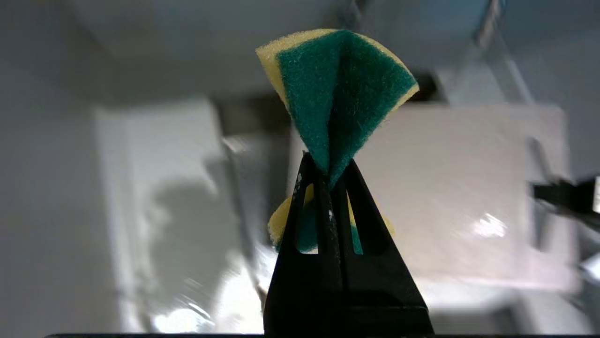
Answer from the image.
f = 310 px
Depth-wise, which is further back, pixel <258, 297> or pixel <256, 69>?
Pixel <256, 69>.
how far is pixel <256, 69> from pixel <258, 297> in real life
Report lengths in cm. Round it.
43 centimetres.
